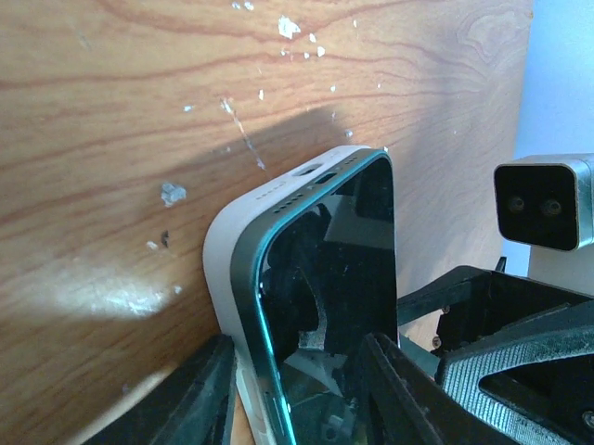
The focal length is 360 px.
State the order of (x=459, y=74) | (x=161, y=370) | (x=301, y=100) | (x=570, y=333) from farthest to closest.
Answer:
(x=459, y=74) > (x=570, y=333) > (x=301, y=100) > (x=161, y=370)

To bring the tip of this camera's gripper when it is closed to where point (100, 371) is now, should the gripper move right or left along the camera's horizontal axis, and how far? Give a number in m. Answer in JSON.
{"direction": "left", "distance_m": 0.039}

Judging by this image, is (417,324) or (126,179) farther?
(417,324)

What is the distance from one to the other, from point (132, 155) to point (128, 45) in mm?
19

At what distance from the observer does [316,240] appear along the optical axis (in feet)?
0.307

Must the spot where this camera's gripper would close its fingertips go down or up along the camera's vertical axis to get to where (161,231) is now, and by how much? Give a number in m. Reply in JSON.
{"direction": "up", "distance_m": 0.033}

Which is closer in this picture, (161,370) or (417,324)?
(161,370)

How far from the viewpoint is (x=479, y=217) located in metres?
0.372

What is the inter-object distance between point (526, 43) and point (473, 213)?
0.262 m

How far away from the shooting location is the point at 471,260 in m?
0.373

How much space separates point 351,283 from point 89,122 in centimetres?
8.2

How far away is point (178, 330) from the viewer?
3.32 inches

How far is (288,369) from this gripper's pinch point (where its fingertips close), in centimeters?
0.5

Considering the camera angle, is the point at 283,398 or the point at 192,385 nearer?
the point at 192,385

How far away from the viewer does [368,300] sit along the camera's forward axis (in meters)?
0.125

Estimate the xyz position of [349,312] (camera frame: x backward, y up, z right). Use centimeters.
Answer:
(-11.5, -2.8, 1.8)

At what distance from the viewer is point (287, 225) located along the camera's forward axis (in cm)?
8.1

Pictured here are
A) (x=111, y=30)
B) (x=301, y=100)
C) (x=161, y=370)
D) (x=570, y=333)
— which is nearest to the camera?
(x=111, y=30)

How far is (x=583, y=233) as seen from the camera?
159 millimetres

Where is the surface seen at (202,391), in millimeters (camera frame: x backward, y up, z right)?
(-68, -32, -17)

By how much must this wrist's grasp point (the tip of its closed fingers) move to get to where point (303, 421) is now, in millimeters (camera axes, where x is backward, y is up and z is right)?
(-5, -20, 1)

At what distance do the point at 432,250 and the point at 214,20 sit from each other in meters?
0.211

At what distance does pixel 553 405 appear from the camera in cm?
14.0

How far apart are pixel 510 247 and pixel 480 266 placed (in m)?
0.212

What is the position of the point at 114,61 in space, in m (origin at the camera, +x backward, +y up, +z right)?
(-0.063, 0.029, -0.032)

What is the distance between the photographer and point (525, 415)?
134 mm

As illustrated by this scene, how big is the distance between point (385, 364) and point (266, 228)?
38 millimetres
